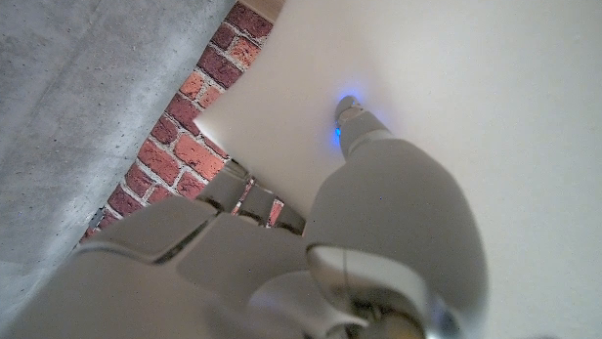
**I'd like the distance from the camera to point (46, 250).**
It's 58.5 centimeters away.

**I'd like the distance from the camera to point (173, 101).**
It's 57.4 centimeters away.

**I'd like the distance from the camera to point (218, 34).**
It's 57.0 centimeters away.

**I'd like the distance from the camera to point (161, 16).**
It's 52.3 centimeters away.

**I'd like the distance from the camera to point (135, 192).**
It's 58.5 centimeters away.

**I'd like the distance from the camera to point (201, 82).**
It's 56.8 centimeters away.

